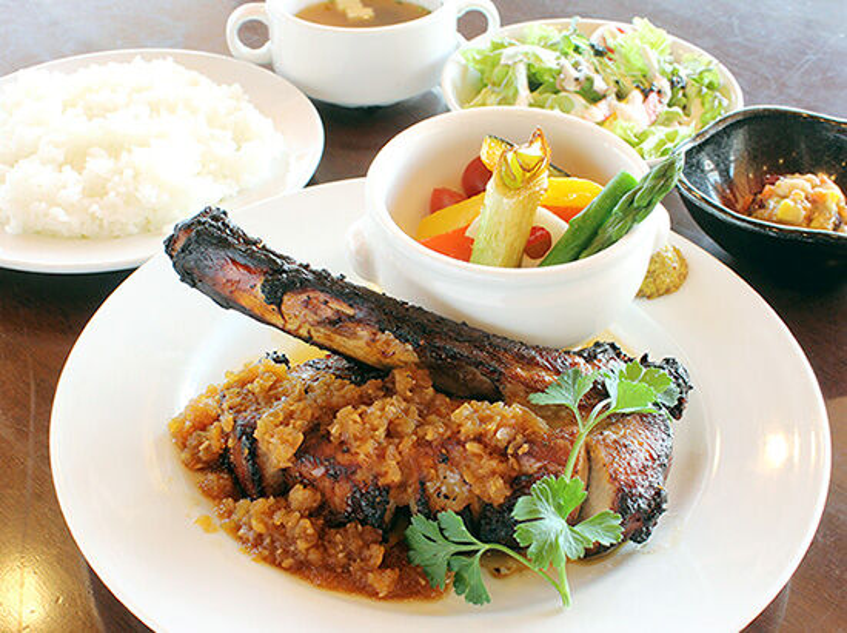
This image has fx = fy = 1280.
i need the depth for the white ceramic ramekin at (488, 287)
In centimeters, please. 42.1
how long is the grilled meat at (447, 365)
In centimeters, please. 18.7
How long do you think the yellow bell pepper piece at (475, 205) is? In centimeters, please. 6.8
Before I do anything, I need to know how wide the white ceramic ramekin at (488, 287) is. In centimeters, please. 9.9
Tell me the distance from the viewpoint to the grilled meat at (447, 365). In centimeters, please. 43.1
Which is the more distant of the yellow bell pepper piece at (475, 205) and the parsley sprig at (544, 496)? yellow bell pepper piece
